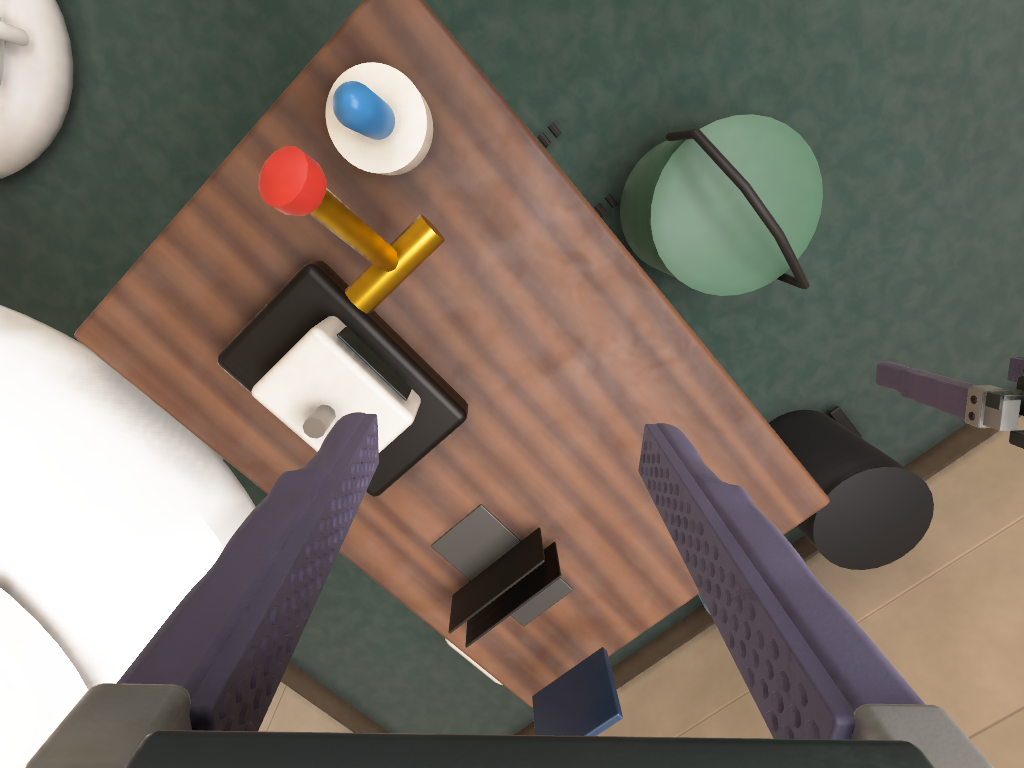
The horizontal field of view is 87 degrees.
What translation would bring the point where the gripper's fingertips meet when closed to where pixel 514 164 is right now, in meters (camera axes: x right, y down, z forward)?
(0.002, -0.191, 0.258)

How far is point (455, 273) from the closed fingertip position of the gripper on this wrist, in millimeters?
309

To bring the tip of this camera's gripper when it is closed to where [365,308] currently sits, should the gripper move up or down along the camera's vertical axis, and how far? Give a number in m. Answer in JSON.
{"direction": "up", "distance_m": 0.067}

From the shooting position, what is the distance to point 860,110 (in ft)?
3.925

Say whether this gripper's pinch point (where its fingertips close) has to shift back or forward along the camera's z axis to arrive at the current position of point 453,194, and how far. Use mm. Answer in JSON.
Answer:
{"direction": "forward", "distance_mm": 265}

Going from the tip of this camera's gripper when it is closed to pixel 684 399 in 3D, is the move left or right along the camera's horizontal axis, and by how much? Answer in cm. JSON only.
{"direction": "right", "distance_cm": 15.8}

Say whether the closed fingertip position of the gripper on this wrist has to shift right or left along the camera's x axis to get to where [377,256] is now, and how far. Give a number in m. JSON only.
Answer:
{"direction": "left", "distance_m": 0.080}

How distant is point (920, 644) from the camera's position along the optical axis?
1167mm

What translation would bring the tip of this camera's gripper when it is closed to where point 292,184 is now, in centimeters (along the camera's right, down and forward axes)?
(-10.0, -10.9, 7.8)

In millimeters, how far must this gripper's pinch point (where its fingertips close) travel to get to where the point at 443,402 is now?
292

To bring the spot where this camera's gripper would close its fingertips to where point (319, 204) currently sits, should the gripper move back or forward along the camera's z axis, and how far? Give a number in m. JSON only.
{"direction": "forward", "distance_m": 0.094}

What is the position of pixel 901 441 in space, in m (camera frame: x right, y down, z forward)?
(1.060, 0.156, 1.470)

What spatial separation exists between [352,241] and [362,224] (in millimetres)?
11

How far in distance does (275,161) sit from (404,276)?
115mm

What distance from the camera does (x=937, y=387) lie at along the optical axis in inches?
13.09

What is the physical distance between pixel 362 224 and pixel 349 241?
0.012 meters

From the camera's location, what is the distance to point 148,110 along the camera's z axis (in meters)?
1.160

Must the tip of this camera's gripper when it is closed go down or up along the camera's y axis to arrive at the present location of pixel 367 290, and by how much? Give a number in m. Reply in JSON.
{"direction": "up", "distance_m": 0.078}

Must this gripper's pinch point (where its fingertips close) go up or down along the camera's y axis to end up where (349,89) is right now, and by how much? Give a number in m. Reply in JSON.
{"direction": "up", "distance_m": 0.186}

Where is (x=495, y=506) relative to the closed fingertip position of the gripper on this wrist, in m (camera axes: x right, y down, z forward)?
(-0.016, 0.101, 0.360)
